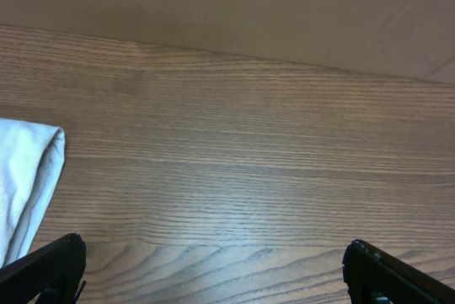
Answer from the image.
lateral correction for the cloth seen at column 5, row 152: left
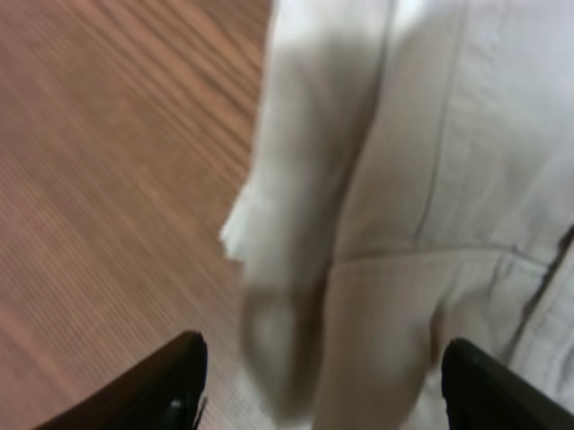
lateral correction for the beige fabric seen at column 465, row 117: right
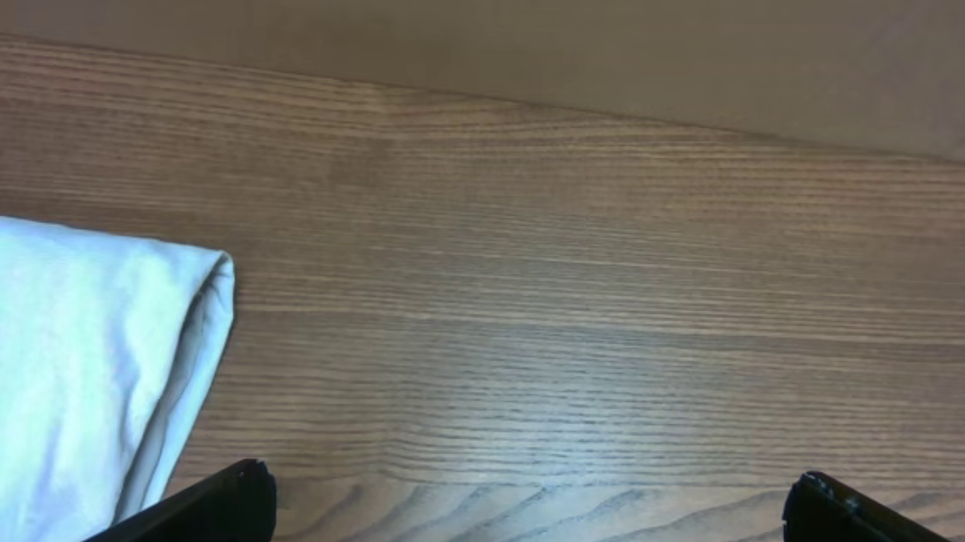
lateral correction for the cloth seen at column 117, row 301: left
